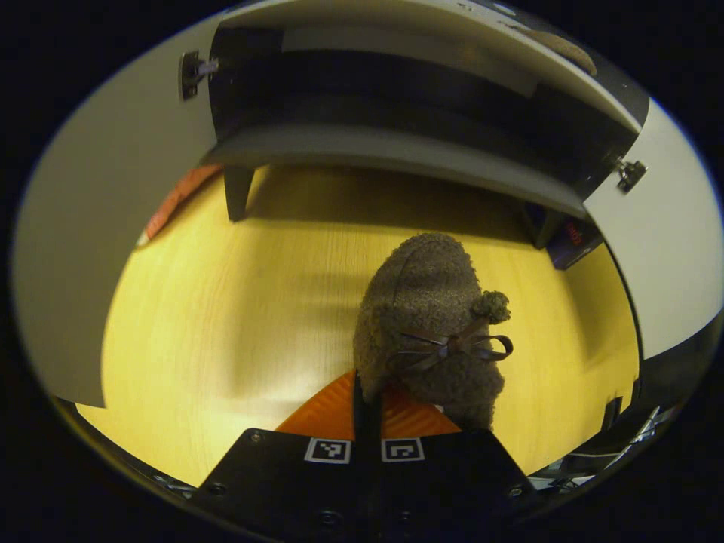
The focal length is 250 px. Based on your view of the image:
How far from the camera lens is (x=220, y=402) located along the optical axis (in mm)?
139

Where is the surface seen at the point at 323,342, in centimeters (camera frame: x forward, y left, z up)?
(17.7, 3.0, -6.2)

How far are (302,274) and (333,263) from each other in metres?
0.030

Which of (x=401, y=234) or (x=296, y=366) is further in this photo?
(x=401, y=234)

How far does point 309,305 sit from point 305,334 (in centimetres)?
2.7

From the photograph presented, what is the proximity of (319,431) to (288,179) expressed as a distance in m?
0.277

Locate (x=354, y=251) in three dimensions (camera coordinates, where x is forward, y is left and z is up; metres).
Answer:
(0.222, 0.007, 0.021)

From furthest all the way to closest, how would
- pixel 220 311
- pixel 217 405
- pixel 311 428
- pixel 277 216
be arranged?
pixel 277 216
pixel 220 311
pixel 217 405
pixel 311 428

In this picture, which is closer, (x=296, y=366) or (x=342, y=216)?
(x=296, y=366)

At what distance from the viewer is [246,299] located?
186mm

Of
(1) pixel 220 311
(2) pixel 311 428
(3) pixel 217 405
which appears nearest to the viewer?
(2) pixel 311 428

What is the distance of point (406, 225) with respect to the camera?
0.246 m

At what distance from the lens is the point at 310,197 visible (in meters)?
0.248

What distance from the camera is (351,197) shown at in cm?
25.6

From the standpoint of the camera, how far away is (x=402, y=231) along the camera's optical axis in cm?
24.1

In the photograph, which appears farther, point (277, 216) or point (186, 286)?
point (277, 216)

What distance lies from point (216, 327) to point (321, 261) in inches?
4.51

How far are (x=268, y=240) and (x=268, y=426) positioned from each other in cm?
18.5

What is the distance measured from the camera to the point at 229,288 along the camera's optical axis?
188 mm

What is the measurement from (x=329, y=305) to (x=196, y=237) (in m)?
0.163

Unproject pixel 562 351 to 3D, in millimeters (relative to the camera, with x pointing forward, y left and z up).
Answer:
(187, -225, -101)

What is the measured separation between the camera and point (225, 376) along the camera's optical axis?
15.1cm

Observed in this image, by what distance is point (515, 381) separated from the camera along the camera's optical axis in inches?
6.73
